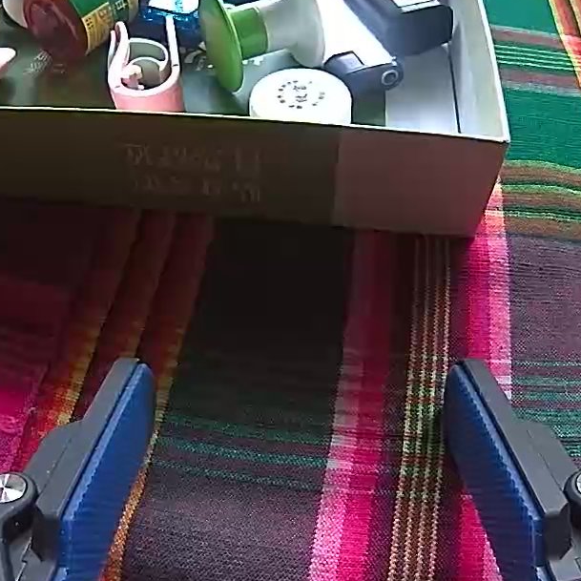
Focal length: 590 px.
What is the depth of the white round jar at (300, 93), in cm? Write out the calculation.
Physical size ≈ 2.7 cm
Edges: (250, 90), (351, 98)
Apparent size = √((351 − 250)² + (98 − 90)²) = 101 px
Depth = focal length × physical size ÷ apparent size = 590 × 2.7 ÷ 101 = 15.8 cm
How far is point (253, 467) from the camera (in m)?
0.113
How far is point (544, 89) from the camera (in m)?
0.186
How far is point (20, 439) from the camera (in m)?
0.115
